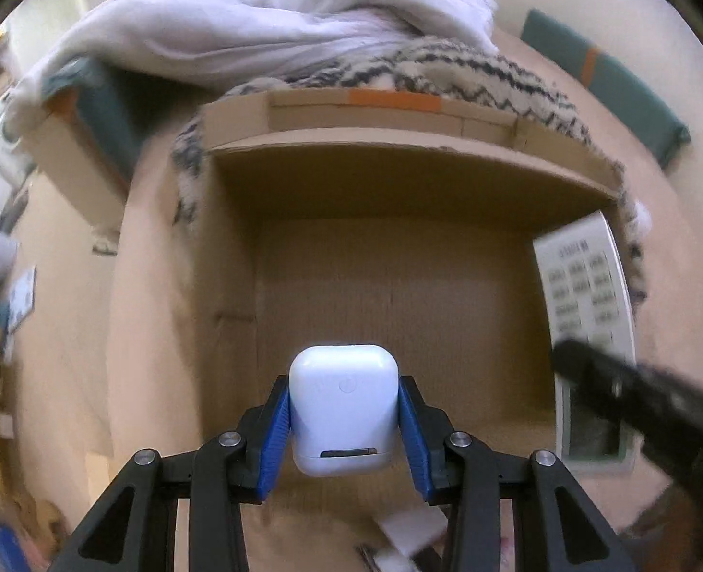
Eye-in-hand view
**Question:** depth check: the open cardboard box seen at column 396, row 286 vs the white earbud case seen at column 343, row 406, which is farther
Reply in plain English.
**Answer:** The open cardboard box is the more distant one.

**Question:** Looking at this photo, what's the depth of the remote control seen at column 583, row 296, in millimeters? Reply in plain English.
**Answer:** Close to 103 mm.

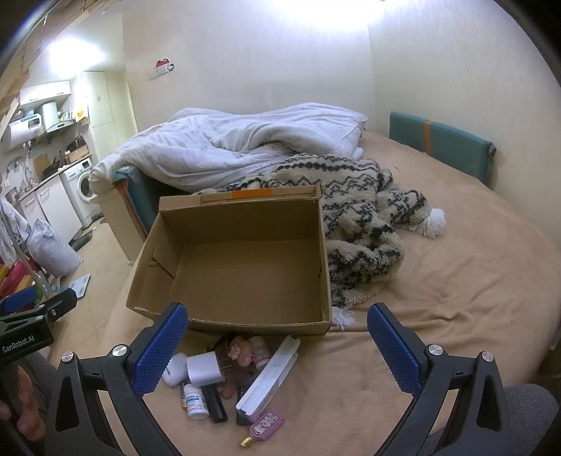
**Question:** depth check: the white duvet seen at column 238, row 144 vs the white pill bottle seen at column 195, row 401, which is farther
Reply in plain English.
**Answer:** The white duvet is the more distant one.

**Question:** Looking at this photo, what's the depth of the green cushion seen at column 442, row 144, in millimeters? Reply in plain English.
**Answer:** Close to 846 mm.

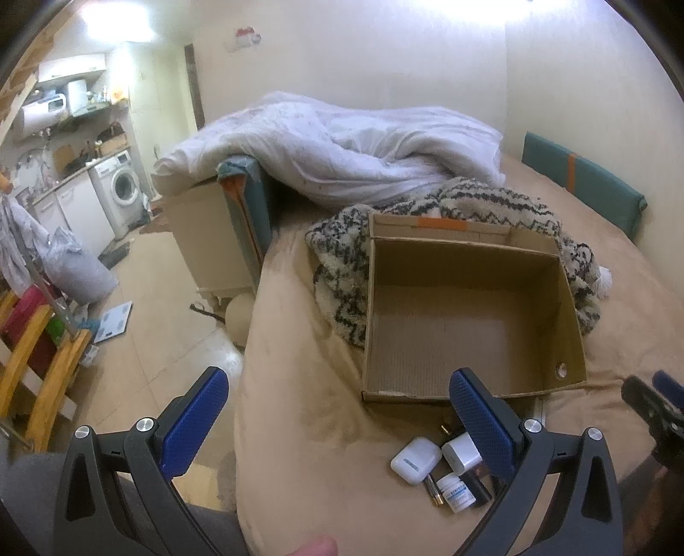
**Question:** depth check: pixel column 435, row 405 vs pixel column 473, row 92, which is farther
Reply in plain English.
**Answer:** Pixel column 473, row 92 is the more distant one.

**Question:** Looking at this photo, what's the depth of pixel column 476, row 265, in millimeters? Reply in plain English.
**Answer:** Close to 326 mm.

